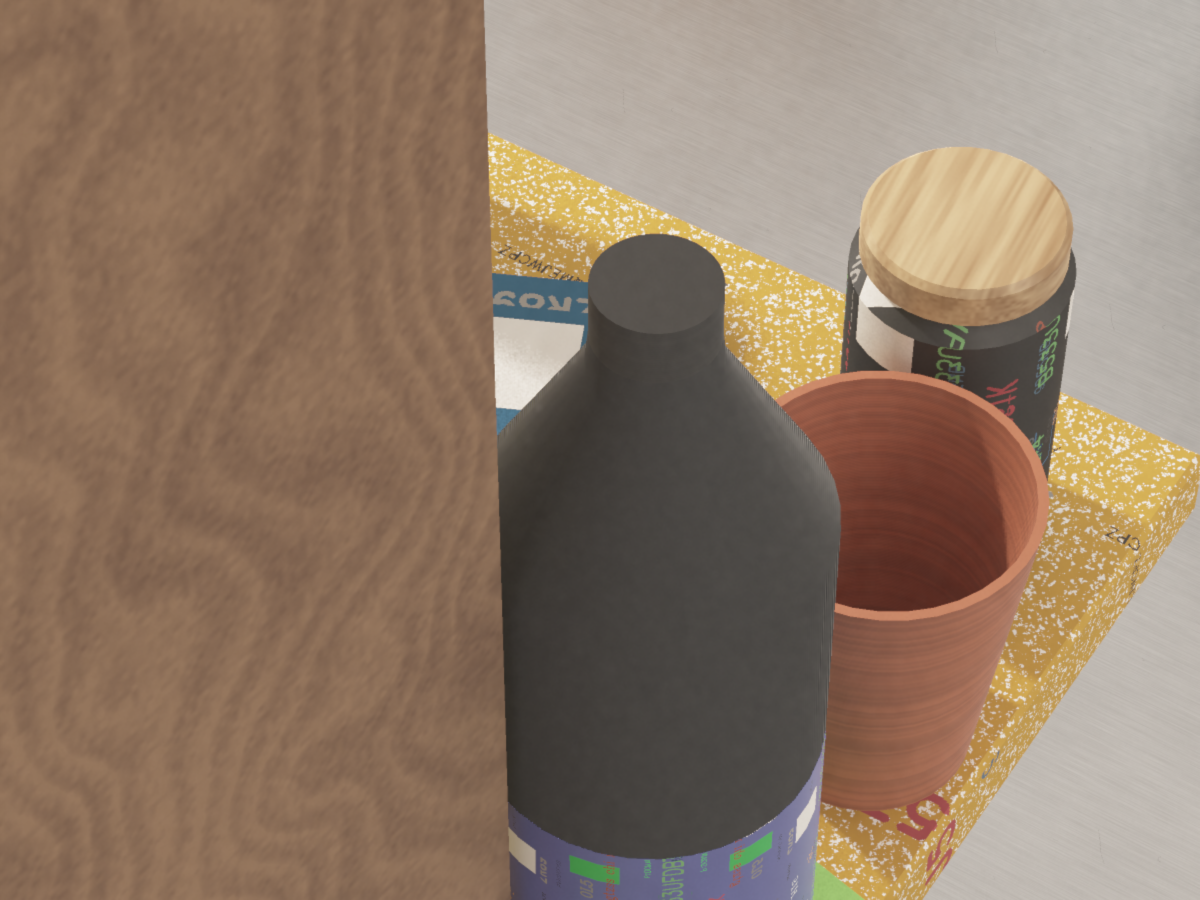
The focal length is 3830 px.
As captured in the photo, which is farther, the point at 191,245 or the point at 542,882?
the point at 542,882

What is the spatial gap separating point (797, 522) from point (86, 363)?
0.236 metres

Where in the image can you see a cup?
(913,547)

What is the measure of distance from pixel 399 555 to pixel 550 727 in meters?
0.098

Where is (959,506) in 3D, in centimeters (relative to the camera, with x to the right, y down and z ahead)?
(10.4, 1.6, 110.9)

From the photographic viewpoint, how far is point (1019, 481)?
1.078 meters

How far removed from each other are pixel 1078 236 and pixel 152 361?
1521mm

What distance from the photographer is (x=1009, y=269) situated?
1.079 metres

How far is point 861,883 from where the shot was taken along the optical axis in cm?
110.6

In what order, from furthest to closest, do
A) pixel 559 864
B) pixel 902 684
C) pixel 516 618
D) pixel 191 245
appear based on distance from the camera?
pixel 902 684
pixel 559 864
pixel 516 618
pixel 191 245

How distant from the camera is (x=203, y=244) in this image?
0.692 metres

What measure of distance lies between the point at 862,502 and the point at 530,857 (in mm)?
219

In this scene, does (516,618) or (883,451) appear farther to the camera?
(883,451)

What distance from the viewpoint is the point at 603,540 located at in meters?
0.856

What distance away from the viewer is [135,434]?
70.8 centimetres

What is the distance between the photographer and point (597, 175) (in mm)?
2206

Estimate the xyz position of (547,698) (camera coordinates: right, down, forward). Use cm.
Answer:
(-1.2, 5.8, 88.7)

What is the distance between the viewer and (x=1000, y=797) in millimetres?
1921
